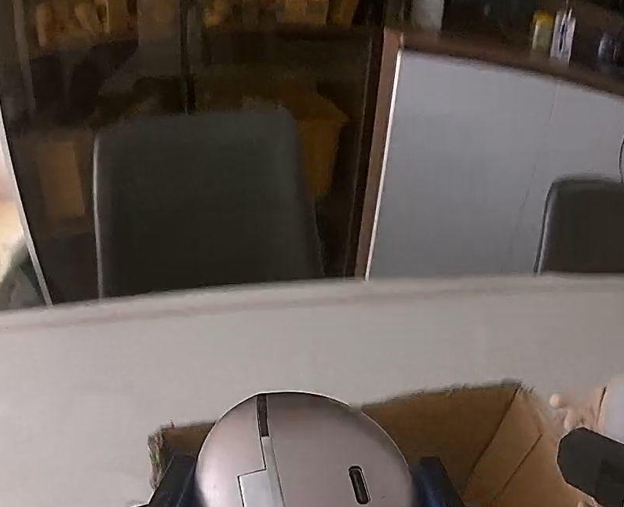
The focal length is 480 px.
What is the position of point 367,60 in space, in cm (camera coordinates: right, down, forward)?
(12.7, -45.1, 105.3)

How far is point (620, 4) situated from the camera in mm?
1218

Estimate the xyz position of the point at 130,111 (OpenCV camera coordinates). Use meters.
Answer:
(-0.408, -0.341, 1.025)

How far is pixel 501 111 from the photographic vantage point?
98.1cm

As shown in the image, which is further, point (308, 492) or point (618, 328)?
point (618, 328)

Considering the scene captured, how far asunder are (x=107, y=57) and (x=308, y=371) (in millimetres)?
848

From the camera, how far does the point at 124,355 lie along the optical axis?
0.482m

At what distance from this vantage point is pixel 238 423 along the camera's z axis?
0.334 feet

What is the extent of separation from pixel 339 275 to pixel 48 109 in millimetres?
889

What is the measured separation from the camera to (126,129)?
774mm

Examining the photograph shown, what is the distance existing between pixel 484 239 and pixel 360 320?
71.9 cm

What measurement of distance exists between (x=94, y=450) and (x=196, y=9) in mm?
892

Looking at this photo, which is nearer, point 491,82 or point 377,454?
point 377,454

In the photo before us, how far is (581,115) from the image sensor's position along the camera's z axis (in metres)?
1.001

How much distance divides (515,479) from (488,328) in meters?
0.292

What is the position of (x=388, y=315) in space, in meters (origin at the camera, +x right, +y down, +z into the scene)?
(0.091, 0.073, 0.564)

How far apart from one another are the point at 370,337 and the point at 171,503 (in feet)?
1.496

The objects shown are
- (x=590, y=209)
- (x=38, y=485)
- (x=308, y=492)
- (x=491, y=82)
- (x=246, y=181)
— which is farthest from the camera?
(x=491, y=82)

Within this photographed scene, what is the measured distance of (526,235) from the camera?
3.822ft

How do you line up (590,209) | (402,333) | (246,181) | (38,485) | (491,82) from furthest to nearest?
(491,82), (246,181), (590,209), (402,333), (38,485)

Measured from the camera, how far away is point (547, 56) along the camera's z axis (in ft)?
3.564

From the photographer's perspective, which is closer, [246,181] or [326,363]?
[326,363]

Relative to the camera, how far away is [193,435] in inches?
9.31
